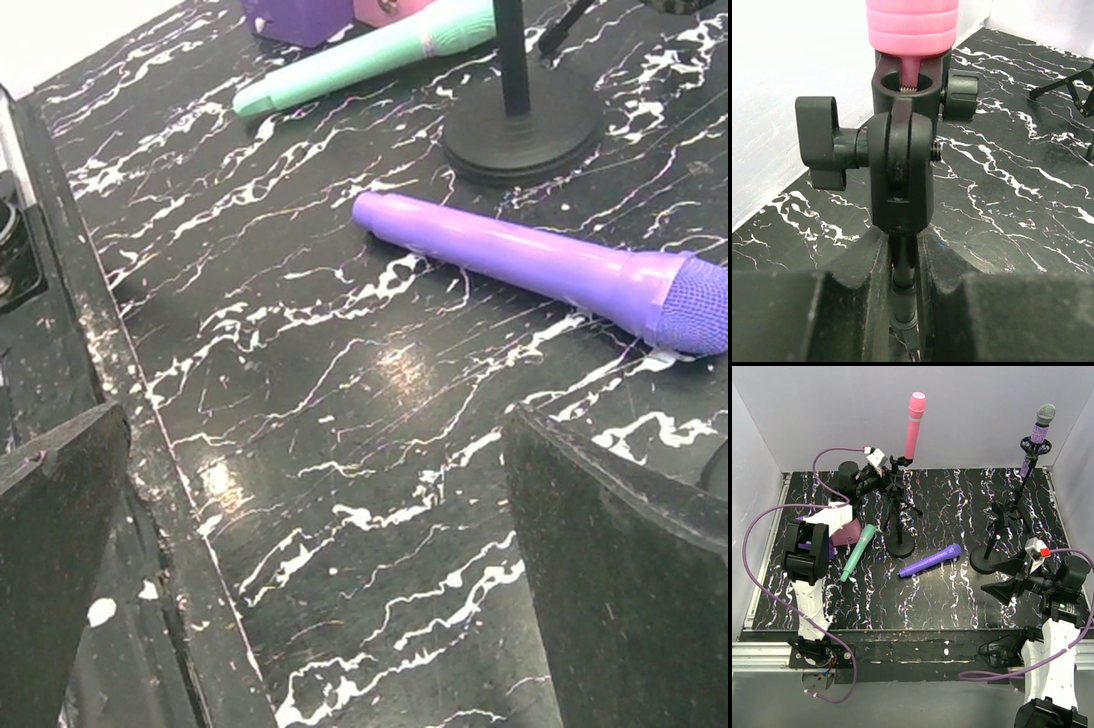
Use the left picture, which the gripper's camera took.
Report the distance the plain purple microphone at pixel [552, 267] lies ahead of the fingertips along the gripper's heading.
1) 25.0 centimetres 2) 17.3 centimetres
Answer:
2
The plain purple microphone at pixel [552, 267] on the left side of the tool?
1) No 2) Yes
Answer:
1
